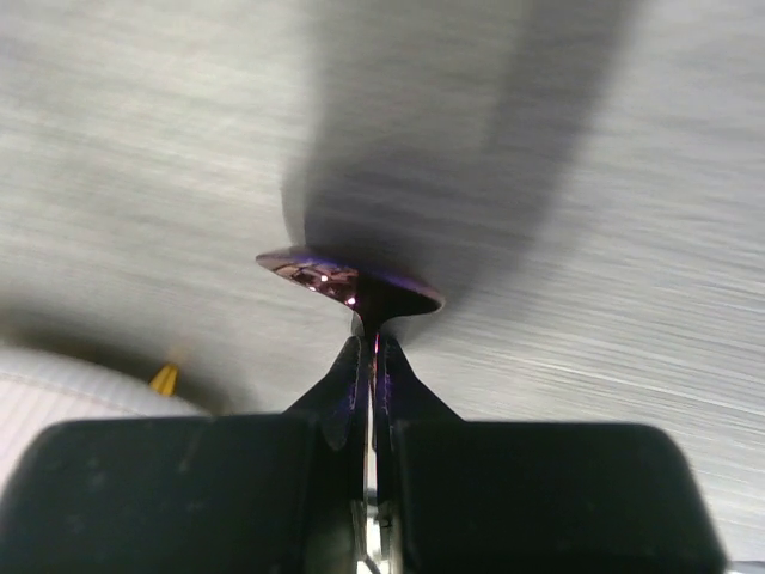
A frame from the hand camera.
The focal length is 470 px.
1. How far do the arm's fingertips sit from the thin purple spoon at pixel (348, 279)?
About 39 millimetres
